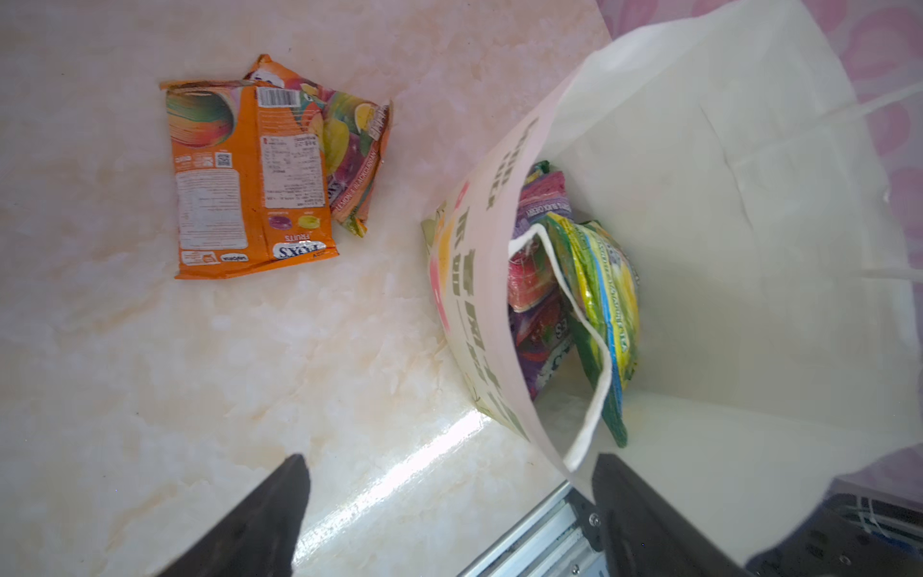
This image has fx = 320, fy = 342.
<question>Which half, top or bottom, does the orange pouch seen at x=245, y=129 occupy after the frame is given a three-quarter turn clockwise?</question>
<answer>Bottom</answer>
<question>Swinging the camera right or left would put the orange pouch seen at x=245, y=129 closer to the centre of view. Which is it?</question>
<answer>Left</answer>
